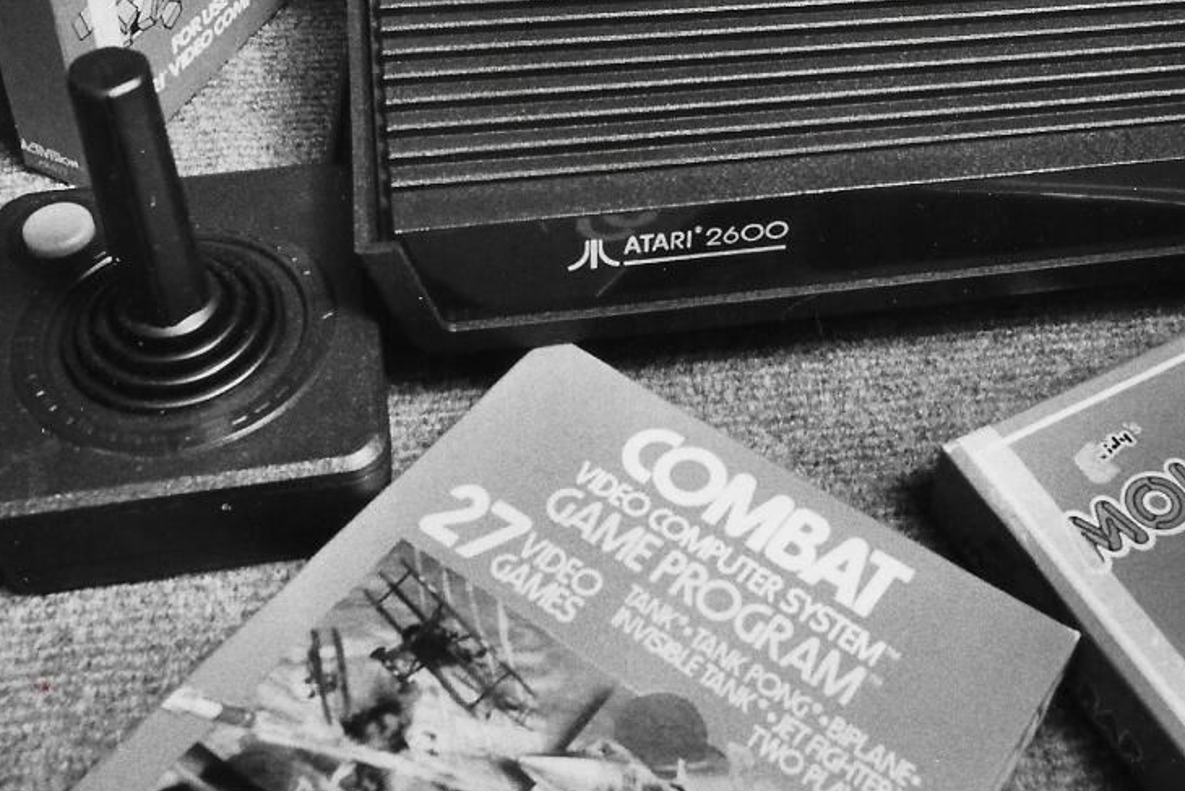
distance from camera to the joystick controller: 575 millimetres
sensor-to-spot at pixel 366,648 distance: 545 millimetres
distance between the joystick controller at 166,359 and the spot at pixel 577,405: 101 millimetres
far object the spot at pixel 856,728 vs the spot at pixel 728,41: the spot at pixel 728,41
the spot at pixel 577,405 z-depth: 588 millimetres
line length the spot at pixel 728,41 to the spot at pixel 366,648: 182 millimetres
